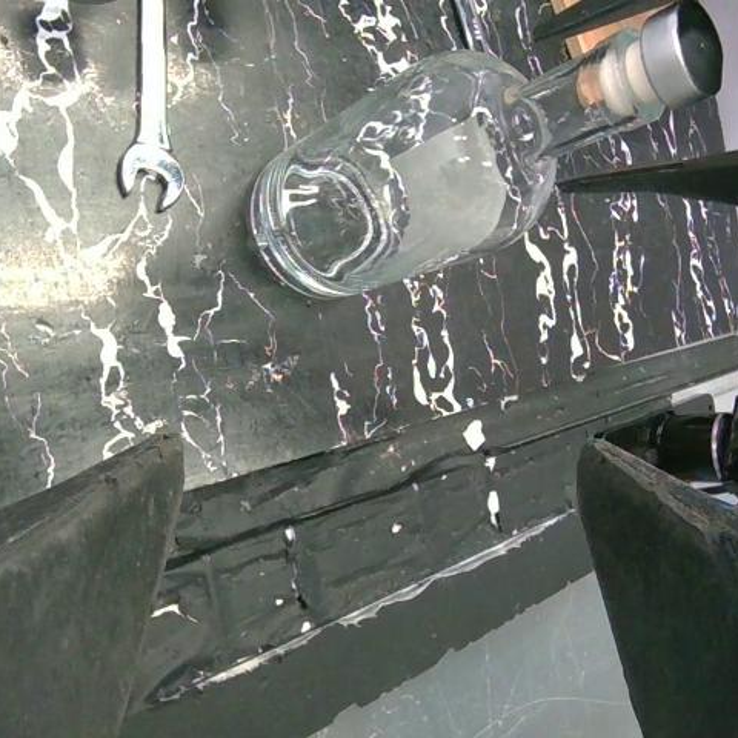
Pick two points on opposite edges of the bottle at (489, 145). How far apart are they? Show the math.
Actual span: about 8.3 cm
Edge pixels: (431, 57), (537, 216)
Span in the image = sqrt((537 - 431)^2 + (216 - 57)^2) = 191 px
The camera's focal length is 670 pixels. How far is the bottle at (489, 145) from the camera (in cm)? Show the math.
Depth = focal length * actual span / span in the image = 670 * 8.3 / 191 = 29.1 cm
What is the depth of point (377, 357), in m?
0.43
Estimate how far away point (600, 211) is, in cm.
59.6
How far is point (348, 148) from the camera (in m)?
0.31
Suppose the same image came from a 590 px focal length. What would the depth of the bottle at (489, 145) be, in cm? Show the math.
Depth = focal length * actual span / span in the image = 590 * 8.3 / 191 = 25.6 cm
